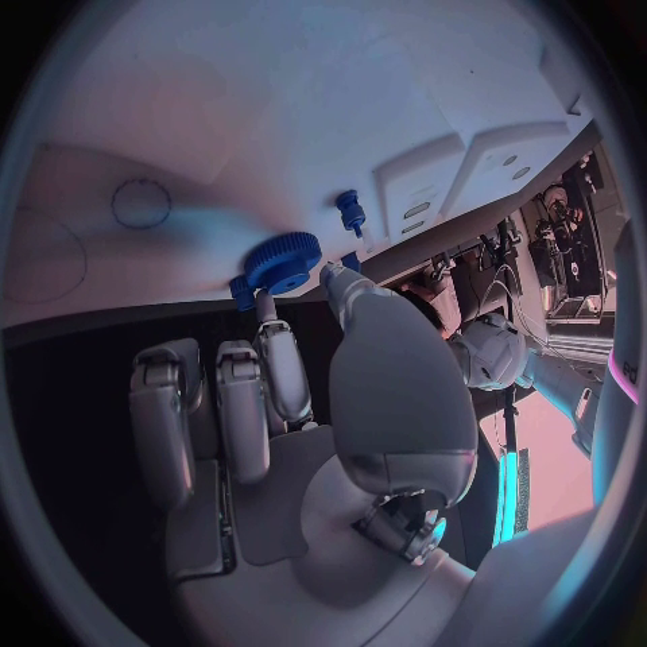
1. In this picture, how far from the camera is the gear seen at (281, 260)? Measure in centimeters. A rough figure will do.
12 centimeters
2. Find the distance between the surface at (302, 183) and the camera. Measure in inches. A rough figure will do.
3 inches
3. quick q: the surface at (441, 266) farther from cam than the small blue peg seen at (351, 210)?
yes
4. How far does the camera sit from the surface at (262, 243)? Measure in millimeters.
113 millimeters
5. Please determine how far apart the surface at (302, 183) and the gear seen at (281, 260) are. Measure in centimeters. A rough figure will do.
5 centimeters
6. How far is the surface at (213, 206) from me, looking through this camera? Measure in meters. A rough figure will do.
0.07 meters
